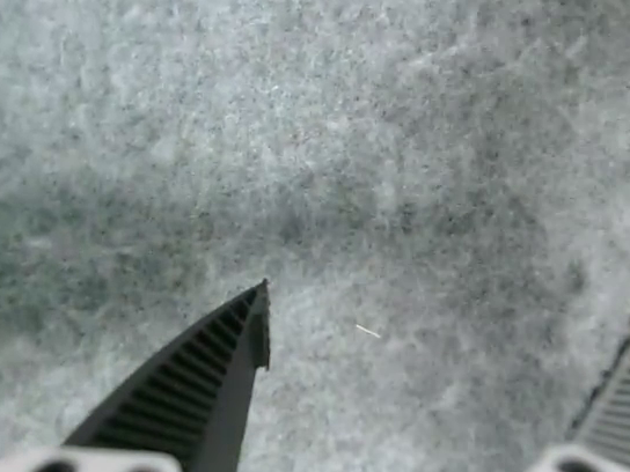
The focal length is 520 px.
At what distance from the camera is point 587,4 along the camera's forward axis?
0.607 ft

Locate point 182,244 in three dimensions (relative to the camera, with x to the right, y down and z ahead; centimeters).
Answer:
(-3.8, 0.2, 14.8)

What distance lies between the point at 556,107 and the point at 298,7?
0.093 m

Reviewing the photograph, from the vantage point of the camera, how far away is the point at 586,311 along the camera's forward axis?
0.174 m

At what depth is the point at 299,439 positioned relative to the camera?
0.151 metres

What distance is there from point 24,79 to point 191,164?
0.050 meters

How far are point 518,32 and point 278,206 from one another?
102mm

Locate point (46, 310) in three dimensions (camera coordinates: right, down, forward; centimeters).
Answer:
(-7.1, 2.0, 13.9)

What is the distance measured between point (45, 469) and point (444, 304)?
12.2 cm

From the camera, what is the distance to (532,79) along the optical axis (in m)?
0.177

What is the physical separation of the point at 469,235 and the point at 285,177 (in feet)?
0.201

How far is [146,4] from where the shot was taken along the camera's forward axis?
15.1 centimetres

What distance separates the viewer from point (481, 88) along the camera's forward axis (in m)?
0.172

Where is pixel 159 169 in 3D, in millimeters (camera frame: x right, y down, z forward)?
(-45, -19, 148)

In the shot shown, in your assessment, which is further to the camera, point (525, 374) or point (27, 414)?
point (525, 374)

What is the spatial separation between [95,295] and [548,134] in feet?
0.494

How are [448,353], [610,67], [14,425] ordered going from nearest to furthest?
1. [14,425]
2. [448,353]
3. [610,67]

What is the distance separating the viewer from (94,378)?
5.52 inches

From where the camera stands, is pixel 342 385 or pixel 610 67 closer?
pixel 342 385

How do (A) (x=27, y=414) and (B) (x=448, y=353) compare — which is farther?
(B) (x=448, y=353)

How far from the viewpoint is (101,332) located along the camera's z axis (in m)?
0.141

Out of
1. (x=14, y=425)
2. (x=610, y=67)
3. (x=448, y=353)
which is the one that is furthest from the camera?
(x=610, y=67)

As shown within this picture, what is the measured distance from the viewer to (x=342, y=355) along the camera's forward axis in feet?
0.509
